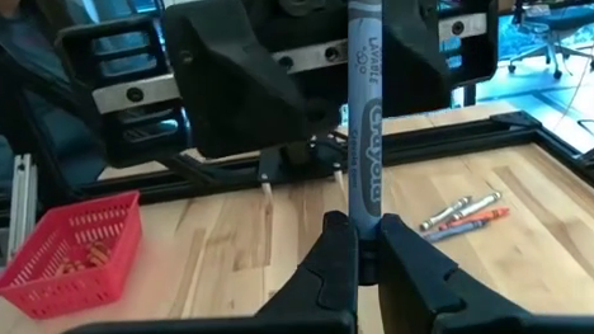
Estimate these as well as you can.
What's the depth to the blue-grey crayon near (363, 99)?

3.9 inches

What's the camera's distance to the red basket near (66, 255)?

21.5 inches

how far away is the spot at pixel (496, 12) from the camera in this shot

6.9 inches

Any idea how far the red basket near (66, 255) is from the blue-grey crayon near (363, 99)?

21.9 inches

Is the spot at pixel (243, 165) in front of the spot at pixel (94, 236), as seen from the camera?

No

